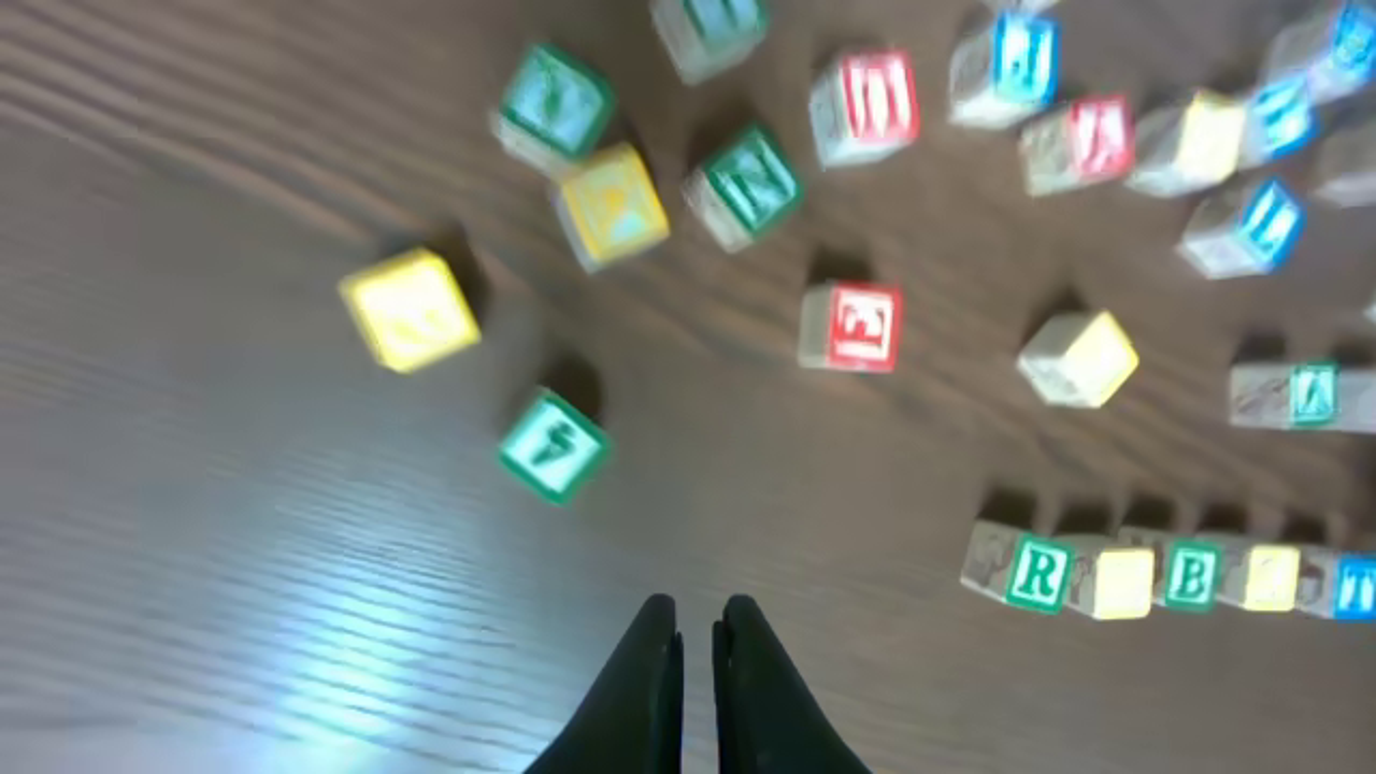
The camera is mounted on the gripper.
- will need to grip the green block located at (555, 448), how wide is it
Options: 3.1 centimetres | 1.4 centimetres | 6.7 centimetres
- 3.1 centimetres
- is the cube located at (403, 297) thinner than 1.8 centimetres across
Options: Yes | No
- No
- How far is the cube located at (403, 297) located from the green block located at (555, 448)?
Options: 10.3 centimetres | 4.8 centimetres | 7.0 centimetres | 3.2 centimetres
- 7.0 centimetres
- Depth to the cube located at (403, 297), please.
Options: 60.5 centimetres | 36.9 centimetres | 99.2 centimetres | 22.5 centimetres
- 22.5 centimetres
